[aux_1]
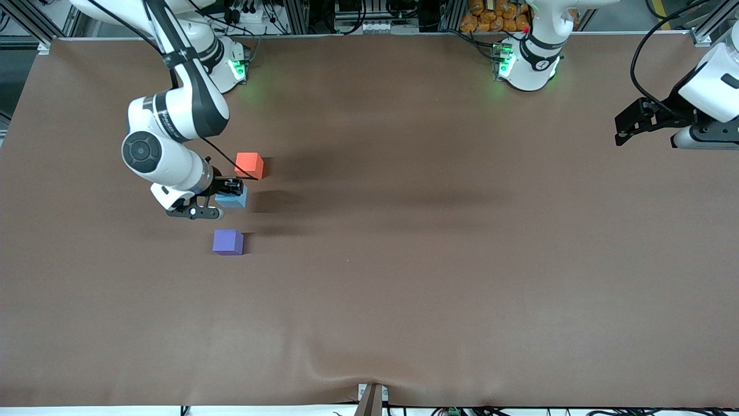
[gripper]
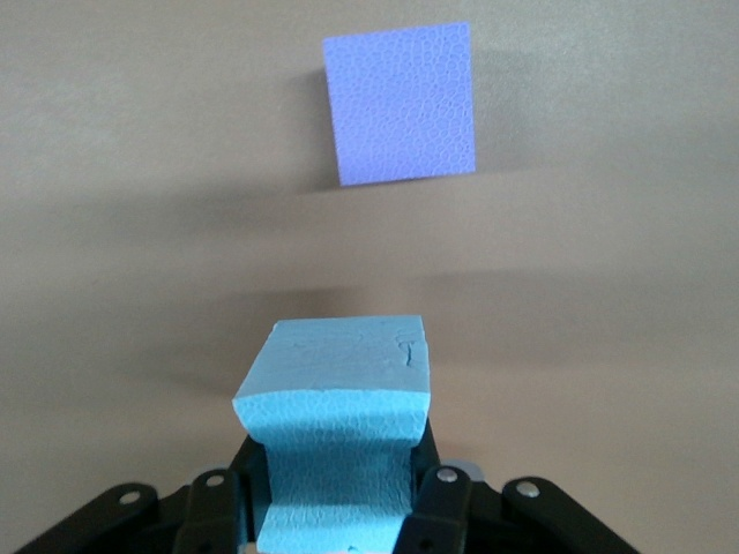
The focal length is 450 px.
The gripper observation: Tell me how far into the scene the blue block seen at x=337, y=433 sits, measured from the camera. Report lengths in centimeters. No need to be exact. 14 cm
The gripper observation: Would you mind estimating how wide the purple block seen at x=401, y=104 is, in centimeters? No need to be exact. 6 cm
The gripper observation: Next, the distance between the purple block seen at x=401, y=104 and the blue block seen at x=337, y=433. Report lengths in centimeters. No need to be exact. 13 cm
